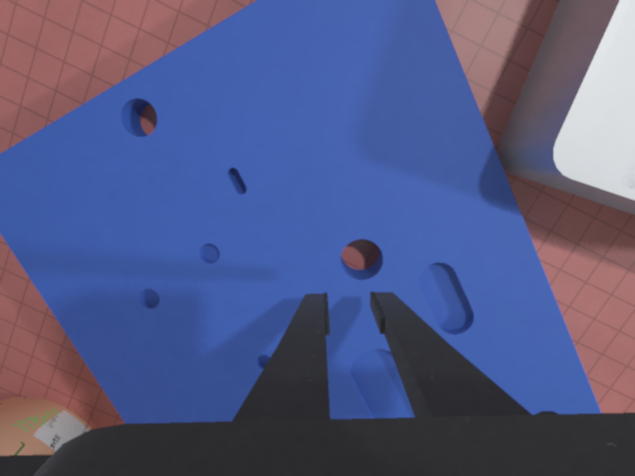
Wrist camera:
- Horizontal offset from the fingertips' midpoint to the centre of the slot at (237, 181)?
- 0.059 metres
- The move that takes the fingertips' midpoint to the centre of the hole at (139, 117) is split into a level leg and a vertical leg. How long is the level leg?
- 0.103 metres
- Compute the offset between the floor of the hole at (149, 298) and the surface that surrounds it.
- 0.003 metres
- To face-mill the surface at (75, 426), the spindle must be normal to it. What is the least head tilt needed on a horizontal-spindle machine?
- 18°
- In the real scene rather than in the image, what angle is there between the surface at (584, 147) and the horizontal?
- 0°
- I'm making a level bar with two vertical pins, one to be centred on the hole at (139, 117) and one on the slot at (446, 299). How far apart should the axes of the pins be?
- 0.140 metres
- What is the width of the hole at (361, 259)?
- 0.017 metres
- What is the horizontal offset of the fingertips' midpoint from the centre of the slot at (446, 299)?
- 0.041 metres
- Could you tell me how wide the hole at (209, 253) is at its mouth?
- 0.008 metres
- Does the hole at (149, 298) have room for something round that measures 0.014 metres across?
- no
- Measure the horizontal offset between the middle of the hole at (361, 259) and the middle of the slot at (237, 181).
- 0.058 metres
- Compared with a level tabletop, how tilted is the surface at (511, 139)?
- 90°
